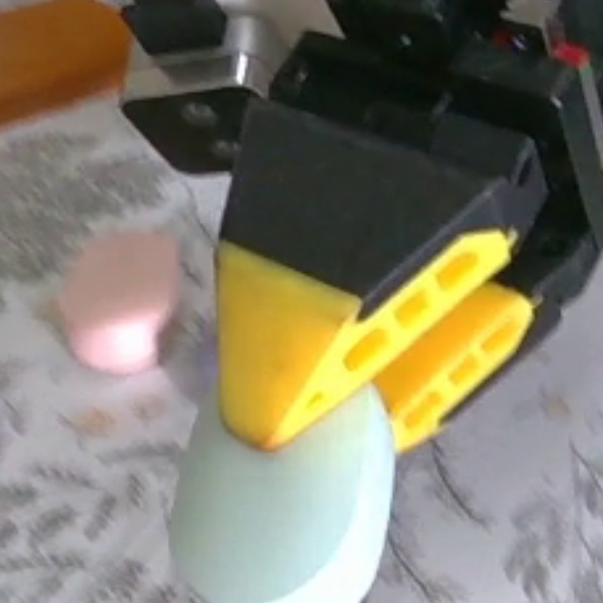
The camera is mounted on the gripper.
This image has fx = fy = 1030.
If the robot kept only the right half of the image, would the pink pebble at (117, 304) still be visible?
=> no
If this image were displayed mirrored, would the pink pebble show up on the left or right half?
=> right
